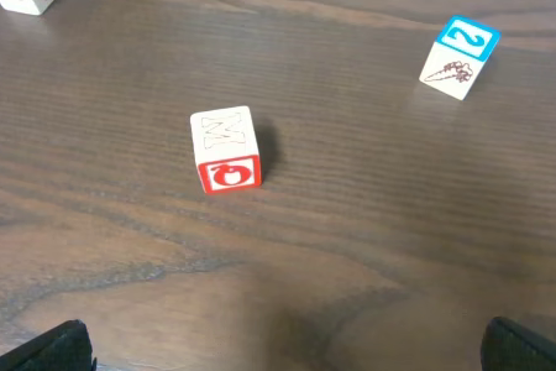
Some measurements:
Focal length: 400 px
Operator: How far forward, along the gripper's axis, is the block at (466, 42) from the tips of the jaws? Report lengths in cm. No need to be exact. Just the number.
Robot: 17
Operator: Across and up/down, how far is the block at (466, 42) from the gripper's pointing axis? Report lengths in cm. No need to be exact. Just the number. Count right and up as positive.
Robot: (10, 6)
